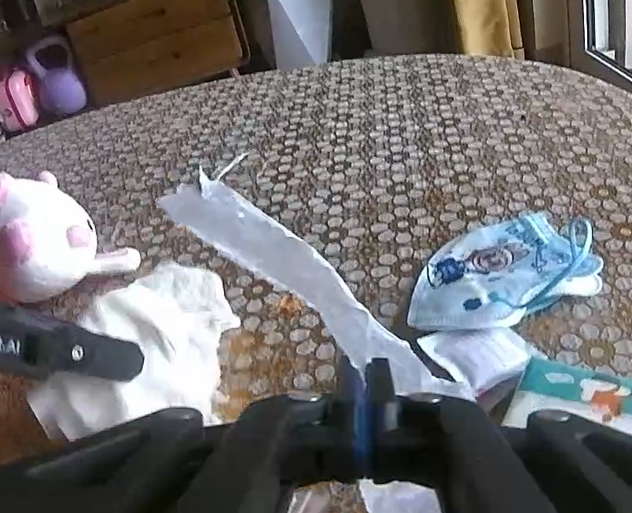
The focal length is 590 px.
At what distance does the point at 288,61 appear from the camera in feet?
5.93

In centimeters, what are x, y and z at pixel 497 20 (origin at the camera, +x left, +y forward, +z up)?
(-49.6, 147.3, 65.6)

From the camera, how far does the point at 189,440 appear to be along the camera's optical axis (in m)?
0.08

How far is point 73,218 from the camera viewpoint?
1.341 ft

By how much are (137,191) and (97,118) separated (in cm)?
26.2

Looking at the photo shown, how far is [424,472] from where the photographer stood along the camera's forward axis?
94 mm

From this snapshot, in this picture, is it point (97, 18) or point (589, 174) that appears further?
point (97, 18)

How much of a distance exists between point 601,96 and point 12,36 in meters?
1.87

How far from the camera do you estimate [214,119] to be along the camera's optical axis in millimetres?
624

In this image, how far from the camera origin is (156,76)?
1.72 metres

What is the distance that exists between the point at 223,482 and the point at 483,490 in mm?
32

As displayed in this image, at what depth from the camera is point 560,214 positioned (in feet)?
1.21

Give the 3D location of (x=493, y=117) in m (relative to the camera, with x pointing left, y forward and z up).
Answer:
(-0.155, 0.489, 0.122)

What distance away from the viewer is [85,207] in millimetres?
542

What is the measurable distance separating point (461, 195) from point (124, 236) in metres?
0.28

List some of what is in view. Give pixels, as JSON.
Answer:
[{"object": "clear plastic bag", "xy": [299, 272]}]

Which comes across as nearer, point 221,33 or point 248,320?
point 248,320

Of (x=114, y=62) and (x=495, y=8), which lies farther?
(x=114, y=62)
